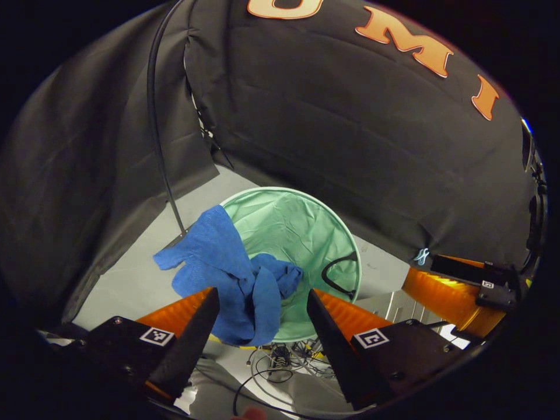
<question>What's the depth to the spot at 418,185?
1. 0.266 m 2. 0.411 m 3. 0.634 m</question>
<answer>3.</answer>
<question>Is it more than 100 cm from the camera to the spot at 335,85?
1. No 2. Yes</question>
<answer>1.</answer>
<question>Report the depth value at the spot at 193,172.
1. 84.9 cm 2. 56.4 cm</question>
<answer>1.</answer>
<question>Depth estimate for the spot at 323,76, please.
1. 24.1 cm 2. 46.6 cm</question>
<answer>2.</answer>
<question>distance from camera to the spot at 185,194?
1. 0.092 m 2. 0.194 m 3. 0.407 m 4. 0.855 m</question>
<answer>4.</answer>
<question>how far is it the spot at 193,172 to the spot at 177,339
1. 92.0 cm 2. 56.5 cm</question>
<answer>1.</answer>
